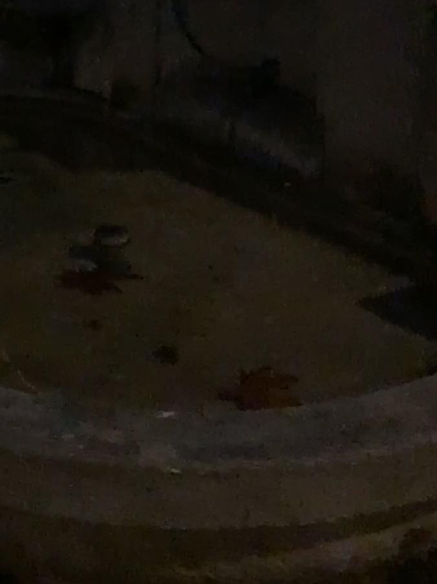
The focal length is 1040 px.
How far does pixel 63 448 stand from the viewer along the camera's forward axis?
132cm

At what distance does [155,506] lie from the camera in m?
1.31

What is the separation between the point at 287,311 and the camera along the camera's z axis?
2752 mm

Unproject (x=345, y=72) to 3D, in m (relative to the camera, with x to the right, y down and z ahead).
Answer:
(0.28, -0.49, 2.29)

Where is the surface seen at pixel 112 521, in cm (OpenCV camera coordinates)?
(-13, 29, 134)

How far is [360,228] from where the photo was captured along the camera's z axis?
232cm

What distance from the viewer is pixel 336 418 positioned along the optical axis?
1.41m

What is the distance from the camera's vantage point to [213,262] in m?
3.12

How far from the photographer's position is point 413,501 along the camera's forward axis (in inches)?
57.2

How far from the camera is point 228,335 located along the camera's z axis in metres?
3.09

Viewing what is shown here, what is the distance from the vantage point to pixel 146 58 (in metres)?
3.29
